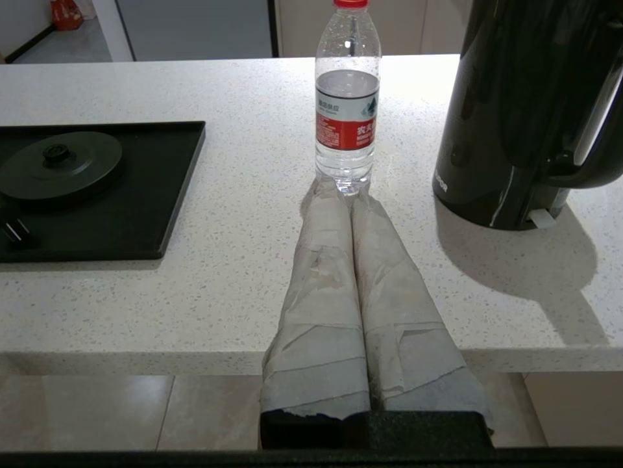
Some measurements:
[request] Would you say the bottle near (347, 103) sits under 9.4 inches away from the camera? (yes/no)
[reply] no
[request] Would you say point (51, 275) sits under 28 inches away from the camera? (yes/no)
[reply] yes
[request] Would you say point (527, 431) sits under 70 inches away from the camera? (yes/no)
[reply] yes
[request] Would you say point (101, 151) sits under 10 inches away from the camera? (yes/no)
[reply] no
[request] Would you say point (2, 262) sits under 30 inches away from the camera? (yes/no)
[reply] yes
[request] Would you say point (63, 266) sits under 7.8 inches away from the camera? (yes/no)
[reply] no
